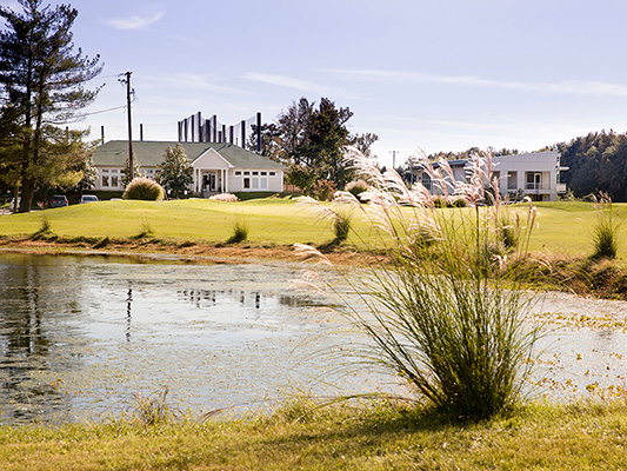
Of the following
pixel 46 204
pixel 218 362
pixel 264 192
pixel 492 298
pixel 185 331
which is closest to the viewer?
pixel 492 298

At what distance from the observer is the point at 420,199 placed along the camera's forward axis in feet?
18.8

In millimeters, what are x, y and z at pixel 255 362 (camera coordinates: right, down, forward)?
(-754, 1654, 8753)

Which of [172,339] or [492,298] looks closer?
[492,298]

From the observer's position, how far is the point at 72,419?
6481mm

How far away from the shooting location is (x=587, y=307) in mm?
13459

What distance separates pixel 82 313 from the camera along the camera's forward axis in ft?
41.4

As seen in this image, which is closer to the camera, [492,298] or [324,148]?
[492,298]

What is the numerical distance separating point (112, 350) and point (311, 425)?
4750 millimetres

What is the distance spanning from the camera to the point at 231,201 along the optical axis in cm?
5027

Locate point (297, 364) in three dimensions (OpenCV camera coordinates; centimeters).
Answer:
(-21, 166, 861)

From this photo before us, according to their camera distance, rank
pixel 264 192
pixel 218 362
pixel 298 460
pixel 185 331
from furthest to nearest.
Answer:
1. pixel 264 192
2. pixel 185 331
3. pixel 218 362
4. pixel 298 460

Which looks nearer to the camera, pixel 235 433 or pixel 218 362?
pixel 235 433

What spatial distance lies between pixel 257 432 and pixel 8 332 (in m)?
6.77

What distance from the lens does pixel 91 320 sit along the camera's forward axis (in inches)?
468

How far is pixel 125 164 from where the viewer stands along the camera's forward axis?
235 feet

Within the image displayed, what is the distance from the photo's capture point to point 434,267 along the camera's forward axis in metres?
5.92

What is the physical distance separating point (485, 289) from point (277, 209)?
36360 millimetres

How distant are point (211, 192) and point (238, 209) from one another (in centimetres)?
2750

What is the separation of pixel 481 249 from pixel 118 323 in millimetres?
7485

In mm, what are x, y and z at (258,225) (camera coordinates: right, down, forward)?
(-2526, -457, 30583)

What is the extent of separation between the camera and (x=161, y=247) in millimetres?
26159

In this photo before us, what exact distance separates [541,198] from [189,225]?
42107mm
